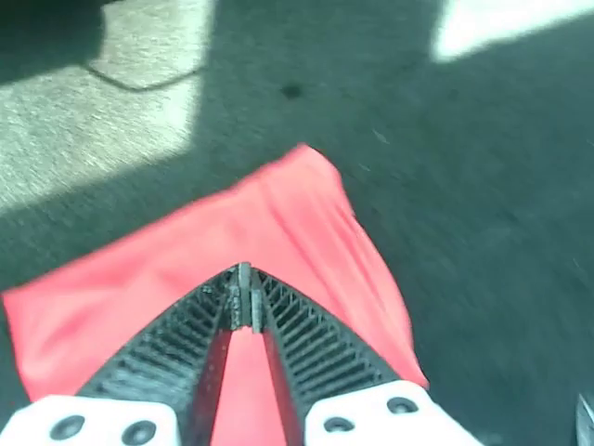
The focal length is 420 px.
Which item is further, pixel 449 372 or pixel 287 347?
pixel 449 372

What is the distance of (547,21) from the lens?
0.211 metres

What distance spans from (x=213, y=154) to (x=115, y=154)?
0.045m

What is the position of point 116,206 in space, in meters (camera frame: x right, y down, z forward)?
(-0.078, -0.005, 0.195)

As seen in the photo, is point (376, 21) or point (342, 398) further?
point (376, 21)

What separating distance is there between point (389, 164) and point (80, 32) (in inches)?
6.16

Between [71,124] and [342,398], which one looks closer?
[342,398]

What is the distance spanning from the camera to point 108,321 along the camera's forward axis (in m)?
0.184

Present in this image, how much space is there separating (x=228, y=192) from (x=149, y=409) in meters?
0.134

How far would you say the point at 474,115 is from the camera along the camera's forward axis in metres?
0.209

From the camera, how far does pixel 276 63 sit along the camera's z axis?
0.657 feet

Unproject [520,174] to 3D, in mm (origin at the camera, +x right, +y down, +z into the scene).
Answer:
(116, -21, 211)

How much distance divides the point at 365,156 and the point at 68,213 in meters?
0.141

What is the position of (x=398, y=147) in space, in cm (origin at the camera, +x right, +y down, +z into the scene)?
(5.5, -3.4, 20.7)

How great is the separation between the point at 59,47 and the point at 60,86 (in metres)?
0.018

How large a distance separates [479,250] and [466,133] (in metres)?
0.058

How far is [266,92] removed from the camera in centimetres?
20.0

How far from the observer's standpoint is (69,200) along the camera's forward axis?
7.58 inches

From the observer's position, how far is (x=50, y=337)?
18.0cm

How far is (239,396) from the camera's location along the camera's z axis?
0.197 meters

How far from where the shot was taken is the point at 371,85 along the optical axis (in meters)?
0.205
